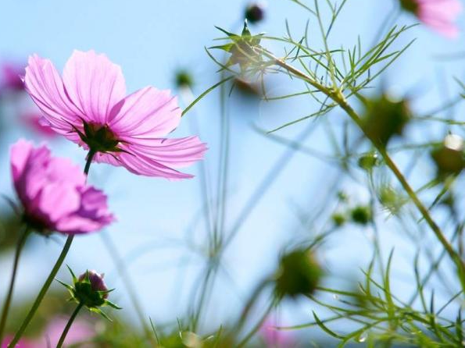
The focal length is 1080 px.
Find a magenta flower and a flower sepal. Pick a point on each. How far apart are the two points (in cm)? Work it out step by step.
Magenta flower: at (112, 115), depth ≈ 41.2 cm
Flower sepal: at (90, 292), depth ≈ 36.6 cm
Offset in the image plane ≈ 6.1 cm
Depth offset = 41.2 - 36.6 = 4.6 cm
Distance = √(offset in the image plane² + depth offset²) = √(6.1² + 4.6²) = 7.6 cm
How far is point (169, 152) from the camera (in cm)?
41.0
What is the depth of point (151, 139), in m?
0.414
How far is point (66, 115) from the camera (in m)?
0.414
